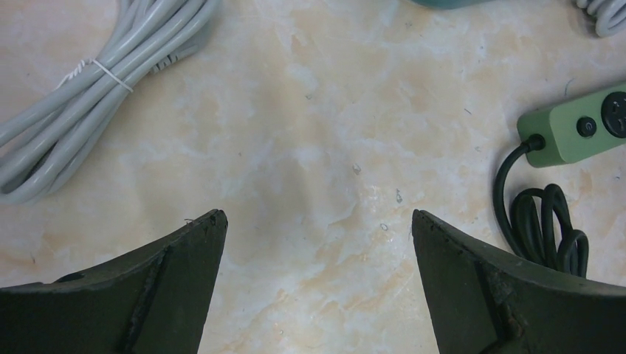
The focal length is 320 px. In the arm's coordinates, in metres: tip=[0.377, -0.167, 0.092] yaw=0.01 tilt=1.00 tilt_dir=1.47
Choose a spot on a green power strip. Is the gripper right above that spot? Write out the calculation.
Green power strip: pixel (581, 125)
Spot straight below the gripper: (299, 217)
Gap right in the picture ≈ 0.208 m
Gap up in the picture ≈ 0.068 m
Picture right, in the arm's axes = (cos(yaw), sin(yaw)) = (cos(0.01), sin(0.01)) = (1.000, 0.010)
Picture up, in the arm's axes = (-sin(yaw), cos(yaw)) = (-0.010, 1.000)
Move = gap right · picture right + gap up · picture up = 0.208 · (1.000, 0.010) + 0.068 · (-0.010, 1.000) = (0.207, 0.070) m
Target = tip + move = (0.377, -0.167) + (0.207, 0.070) = (0.584, -0.097) m
Distance to move = √(0.207² + 0.070²) = 0.219 m
Lined up (within 0.02 m)? 0.219 ≥ 0.02, so no
